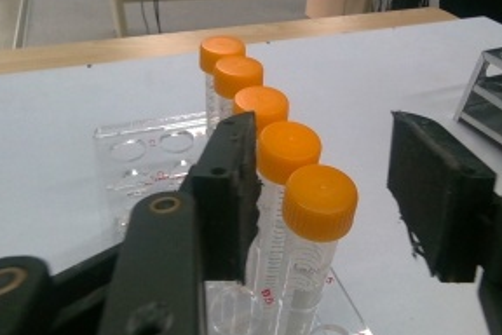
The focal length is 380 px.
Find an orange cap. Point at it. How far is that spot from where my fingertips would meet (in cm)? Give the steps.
Where the fingertips would meet: pixel (319, 144), depth ~ 11.2 cm
Orange cap: pixel (319, 194), depth ~ 10.2 cm
Forward = object depth - fingertip depth = 10.2 - 11.2 = -1.0 cm
Right of the fingertips ~ -0.1 cm
Down from the fingertips ~ 1.3 cm
Straight-line distance = sqrt(forward**2 + right**2 + down**2) = sqrt((-1.0)**2 + (-0.1)**2 + 1.3**2) = 1.6 cm
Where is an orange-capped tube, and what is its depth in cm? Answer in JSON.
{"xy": [262, 98], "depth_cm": 13.8}
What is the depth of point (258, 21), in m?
2.273
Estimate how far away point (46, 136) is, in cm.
28.9
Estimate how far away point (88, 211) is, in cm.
23.8
